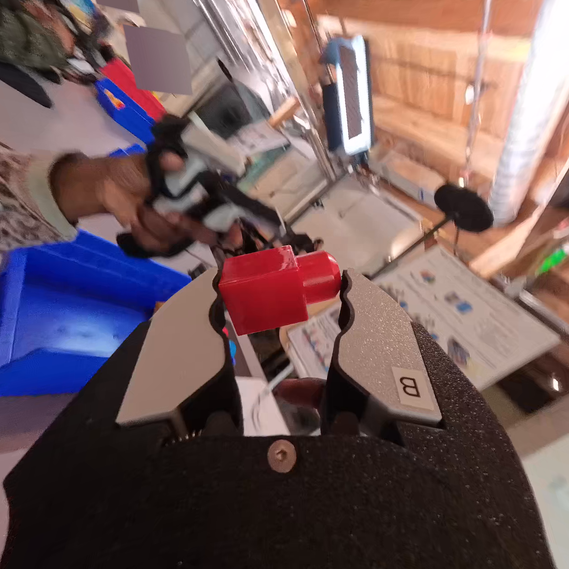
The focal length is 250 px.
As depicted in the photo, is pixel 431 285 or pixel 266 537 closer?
pixel 266 537

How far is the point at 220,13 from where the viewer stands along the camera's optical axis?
4451 mm

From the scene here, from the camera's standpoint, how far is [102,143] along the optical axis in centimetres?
88.1

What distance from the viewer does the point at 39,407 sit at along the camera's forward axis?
0.28 meters

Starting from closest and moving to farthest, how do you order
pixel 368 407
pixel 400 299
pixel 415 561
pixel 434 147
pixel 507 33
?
1. pixel 415 561
2. pixel 368 407
3. pixel 400 299
4. pixel 507 33
5. pixel 434 147

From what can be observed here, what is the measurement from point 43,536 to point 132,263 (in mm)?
461

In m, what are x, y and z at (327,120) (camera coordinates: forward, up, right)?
(0.956, 0.630, 0.167)

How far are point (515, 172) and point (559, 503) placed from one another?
3.84 meters

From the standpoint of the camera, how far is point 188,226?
0.22 m

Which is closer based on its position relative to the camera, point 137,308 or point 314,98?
point 137,308

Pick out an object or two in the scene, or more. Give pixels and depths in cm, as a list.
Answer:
- stand [462,208]: 148.7 cm
- blue bin [56,294]: 37.5 cm
- red mega block [265,297]: 11.6 cm
- poster board [453,310]: 51.2 cm

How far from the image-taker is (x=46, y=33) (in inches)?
27.65

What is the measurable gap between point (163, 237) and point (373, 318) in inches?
7.98

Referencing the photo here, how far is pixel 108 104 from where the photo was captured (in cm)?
115.7

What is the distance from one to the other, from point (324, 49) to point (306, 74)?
4928 millimetres

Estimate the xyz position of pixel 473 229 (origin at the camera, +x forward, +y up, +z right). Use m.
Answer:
(1.538, 0.338, 1.181)

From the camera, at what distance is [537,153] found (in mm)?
1815

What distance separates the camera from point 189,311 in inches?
3.68
